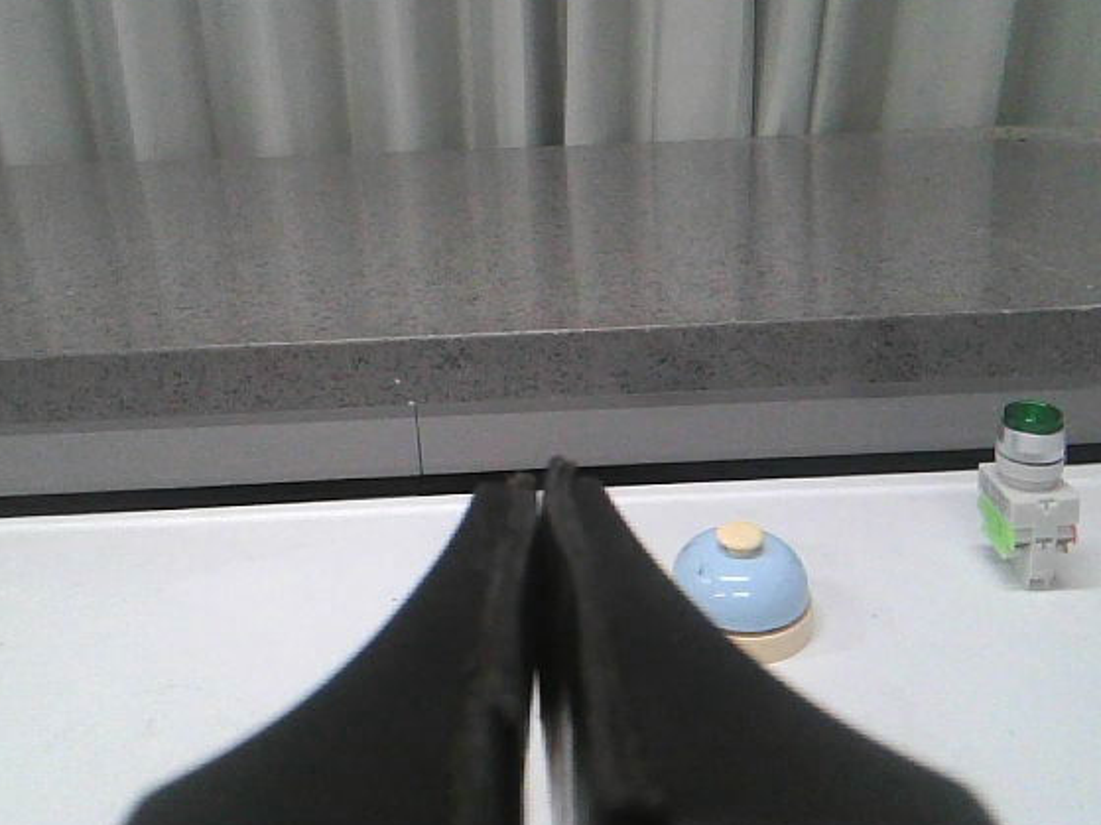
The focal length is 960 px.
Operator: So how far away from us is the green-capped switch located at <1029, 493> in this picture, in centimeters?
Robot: 43.1 cm.
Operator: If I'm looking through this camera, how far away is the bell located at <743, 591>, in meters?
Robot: 0.402 m.
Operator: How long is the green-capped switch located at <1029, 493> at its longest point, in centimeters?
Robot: 8.5 cm.
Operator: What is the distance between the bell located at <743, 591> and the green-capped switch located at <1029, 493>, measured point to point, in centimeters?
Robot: 14.0 cm.
